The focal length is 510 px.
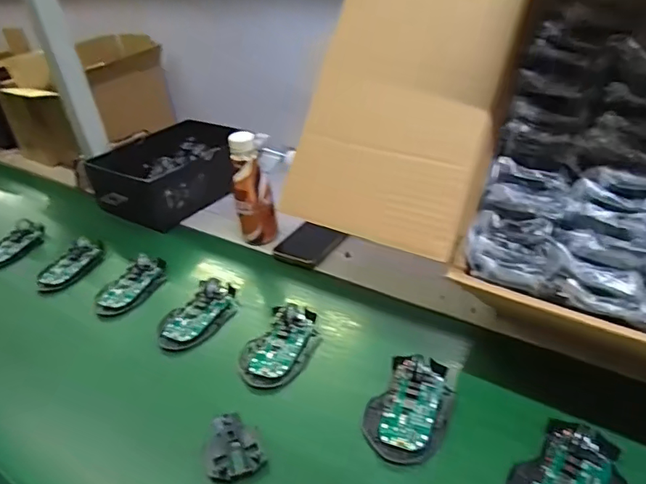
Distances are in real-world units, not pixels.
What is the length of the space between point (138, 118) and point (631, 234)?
0.952 meters

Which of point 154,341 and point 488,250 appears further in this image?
point 154,341

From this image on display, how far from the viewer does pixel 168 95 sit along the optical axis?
1.093m

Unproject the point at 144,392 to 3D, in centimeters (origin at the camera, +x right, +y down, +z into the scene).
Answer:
(-20.7, 17.4, 58.6)

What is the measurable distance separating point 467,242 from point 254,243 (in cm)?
35.7

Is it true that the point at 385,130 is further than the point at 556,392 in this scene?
No

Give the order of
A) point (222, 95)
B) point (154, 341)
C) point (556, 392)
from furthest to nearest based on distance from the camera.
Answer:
point (222, 95) > point (556, 392) > point (154, 341)

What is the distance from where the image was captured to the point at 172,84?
108.5 centimetres

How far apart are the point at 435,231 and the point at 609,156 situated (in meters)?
0.156

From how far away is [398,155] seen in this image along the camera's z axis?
0.462 metres

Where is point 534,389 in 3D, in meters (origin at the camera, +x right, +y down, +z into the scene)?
(0.300, 0.209, 0.720)

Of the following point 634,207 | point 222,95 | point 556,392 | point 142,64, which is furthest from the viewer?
point 222,95

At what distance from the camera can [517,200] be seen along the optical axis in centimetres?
45.5

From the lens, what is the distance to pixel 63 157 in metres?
1.057

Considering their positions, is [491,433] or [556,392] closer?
[491,433]

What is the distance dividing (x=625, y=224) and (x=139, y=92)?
0.937m

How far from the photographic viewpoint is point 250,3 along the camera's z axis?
1003 mm

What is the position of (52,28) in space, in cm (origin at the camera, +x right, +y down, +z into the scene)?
(-42.2, -33.3, 78.8)

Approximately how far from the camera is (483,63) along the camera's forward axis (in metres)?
0.455

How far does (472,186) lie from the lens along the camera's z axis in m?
0.460

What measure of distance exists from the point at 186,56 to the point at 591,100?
33.17 inches

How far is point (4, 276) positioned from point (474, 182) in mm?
672

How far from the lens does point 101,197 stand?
2.807 feet
